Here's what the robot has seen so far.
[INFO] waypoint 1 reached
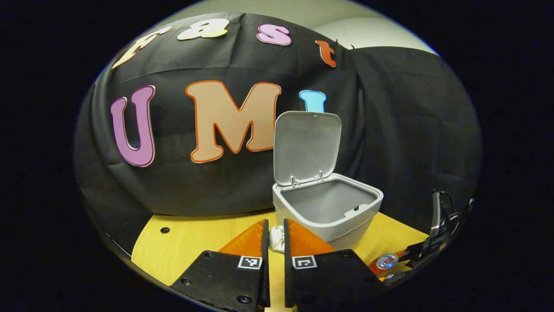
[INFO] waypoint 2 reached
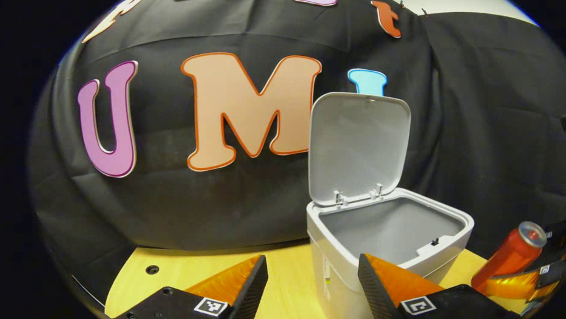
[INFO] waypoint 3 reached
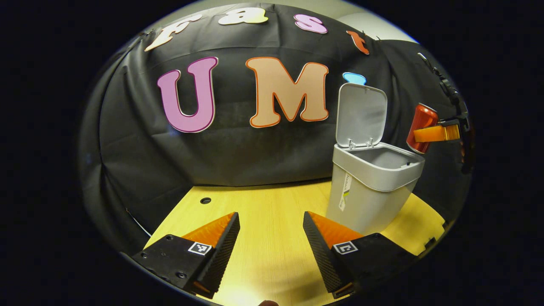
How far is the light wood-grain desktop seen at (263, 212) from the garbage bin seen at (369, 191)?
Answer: approximately 376 mm
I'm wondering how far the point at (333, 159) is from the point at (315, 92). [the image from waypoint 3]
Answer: approximately 327 mm
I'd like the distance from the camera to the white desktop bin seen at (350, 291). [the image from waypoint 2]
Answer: approximately 148 mm
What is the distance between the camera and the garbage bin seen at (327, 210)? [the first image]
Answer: approximately 364 mm
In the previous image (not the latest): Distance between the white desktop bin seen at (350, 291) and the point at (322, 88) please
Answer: approximately 504 mm
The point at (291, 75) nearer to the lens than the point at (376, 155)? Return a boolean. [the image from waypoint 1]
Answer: true
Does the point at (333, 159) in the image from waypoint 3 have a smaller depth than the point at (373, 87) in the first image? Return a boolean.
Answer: true
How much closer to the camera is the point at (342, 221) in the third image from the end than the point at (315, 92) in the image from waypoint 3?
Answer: 296 mm
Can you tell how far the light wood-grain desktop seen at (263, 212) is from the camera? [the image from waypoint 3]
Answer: approximately 460 mm
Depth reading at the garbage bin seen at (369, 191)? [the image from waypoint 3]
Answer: approximately 184 mm
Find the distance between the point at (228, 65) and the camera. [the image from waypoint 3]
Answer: approximately 364 mm
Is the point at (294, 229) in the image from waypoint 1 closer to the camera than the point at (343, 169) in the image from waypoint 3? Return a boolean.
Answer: true
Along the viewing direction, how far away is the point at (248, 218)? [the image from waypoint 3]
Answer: approximately 428 mm
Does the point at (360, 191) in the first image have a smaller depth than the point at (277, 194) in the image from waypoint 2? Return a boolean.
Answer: true
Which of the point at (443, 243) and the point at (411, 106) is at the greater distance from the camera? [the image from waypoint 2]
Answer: the point at (411, 106)
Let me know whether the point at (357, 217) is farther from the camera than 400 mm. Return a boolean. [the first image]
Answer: false
